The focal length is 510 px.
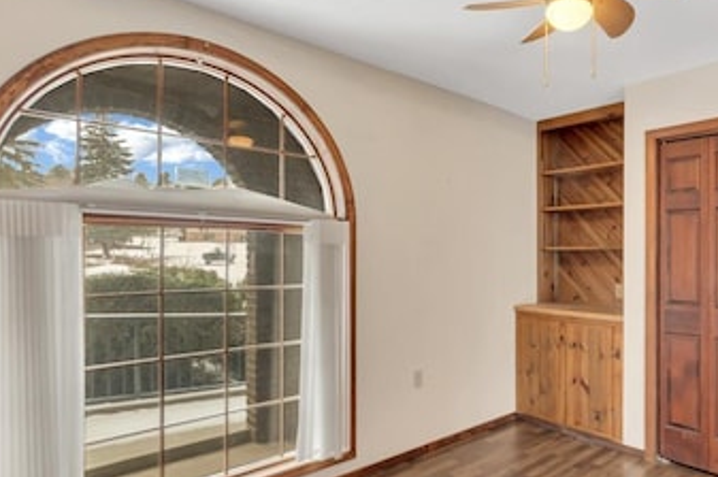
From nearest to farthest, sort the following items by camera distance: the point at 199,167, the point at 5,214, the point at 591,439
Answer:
1. the point at 5,214
2. the point at 199,167
3. the point at 591,439

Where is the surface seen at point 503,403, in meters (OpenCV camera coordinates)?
(1.25, 1.38, 4.13)

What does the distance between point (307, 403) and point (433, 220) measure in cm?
147

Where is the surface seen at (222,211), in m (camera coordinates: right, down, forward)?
(-0.64, -0.15, 2.89)

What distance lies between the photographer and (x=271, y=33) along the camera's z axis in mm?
3018

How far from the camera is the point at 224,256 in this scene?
3.06 meters

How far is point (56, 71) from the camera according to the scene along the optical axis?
2.54 metres

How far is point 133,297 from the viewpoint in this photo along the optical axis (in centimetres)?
283

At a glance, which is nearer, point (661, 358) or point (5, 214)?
point (5, 214)

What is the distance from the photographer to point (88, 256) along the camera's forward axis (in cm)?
274

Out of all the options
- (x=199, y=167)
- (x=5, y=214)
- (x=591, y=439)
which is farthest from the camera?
(x=591, y=439)

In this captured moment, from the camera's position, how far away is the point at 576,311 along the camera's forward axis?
374cm

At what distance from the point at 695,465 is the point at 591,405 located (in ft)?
2.66

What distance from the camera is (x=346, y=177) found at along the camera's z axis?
328cm

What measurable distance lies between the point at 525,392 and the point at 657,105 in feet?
8.37

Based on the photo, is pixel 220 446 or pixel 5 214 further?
pixel 220 446

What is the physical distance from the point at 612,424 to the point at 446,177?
221cm

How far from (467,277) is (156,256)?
82.2 inches

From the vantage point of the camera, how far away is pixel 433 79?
11.6ft

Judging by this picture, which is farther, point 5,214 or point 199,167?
point 199,167

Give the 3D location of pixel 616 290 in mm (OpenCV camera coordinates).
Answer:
(2161, 440, 3841)

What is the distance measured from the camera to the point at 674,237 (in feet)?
9.87

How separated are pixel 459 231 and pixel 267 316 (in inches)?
58.8
